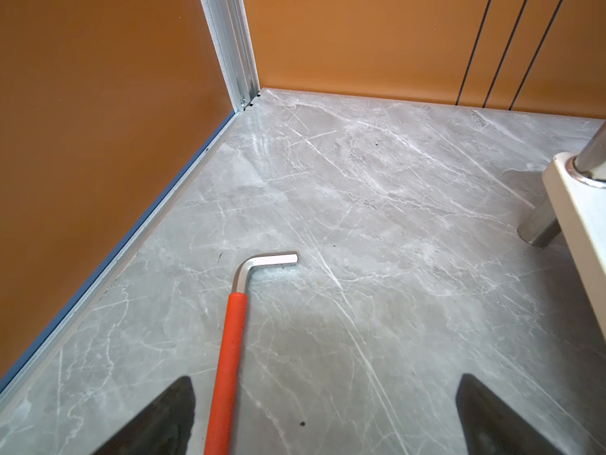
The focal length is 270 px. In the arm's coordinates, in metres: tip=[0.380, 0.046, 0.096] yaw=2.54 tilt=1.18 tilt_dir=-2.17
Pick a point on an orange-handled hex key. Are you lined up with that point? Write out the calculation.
Orange-handled hex key: at (224, 396)
Spot straight below the gripper: (329, 427)
Gap right in the picture ≈ -0.063 m
Gap up in the picture ≈ 0.014 m
Picture right, in the arm's axes = (cos(yaw), sin(yaw)) = (cos(2.54), sin(2.54)) = (-0.824, 0.566)
Picture up, in the arm's axes = (-sin(yaw), cos(yaw)) = (-0.566, -0.824)
Move = gap right × picture right + gap up × picture up = -0.063 × (-0.824, 0.566) + 0.014 × (-0.566, -0.824) = (0.044, -0.047) m
Goal = tip + move = (0.380, 0.046) + (0.044, -0.047) = (0.424, -0.001) m
Distance to move = √(0.044² + (-0.047)²) = 0.064 m
Lined up (within 0.02 m)? 0.064 ≥ 0.02, so no
